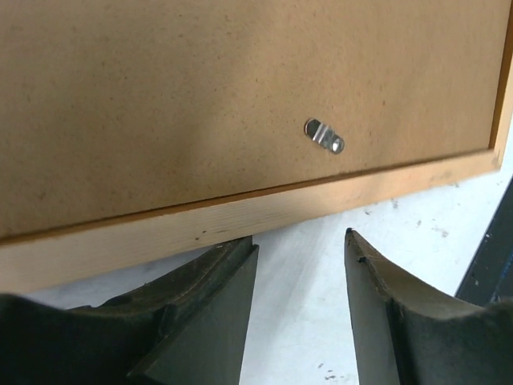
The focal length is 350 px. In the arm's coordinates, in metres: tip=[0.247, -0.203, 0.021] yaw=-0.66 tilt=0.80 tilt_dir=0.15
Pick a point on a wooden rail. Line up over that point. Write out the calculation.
Wooden rail: at (292, 212)
Going straight down, the gripper lands at: (288, 230)
Error right in the picture ≈ 0.002 m
Error up in the picture ≈ 0.008 m
Picture right, in the arm's axes = (cos(yaw), sin(yaw)) = (cos(-0.66), sin(-0.66)) = (0.790, -0.613)
Picture up, in the arm's axes = (-sin(yaw), cos(yaw)) = (0.613, 0.790)
Move = error right × picture right + error up × picture up = 0.002 × (0.790, -0.613) + 0.008 × (0.613, 0.790) = (0.006, 0.005) m
Goal = tip + move = (0.247, -0.203) + (0.006, 0.005) = (0.253, -0.198) m
Distance to move = √(0.006² + 0.005²) = 0.008 m
Already lined up (within 0.02 m)? 0.008 < 0.02, so yes
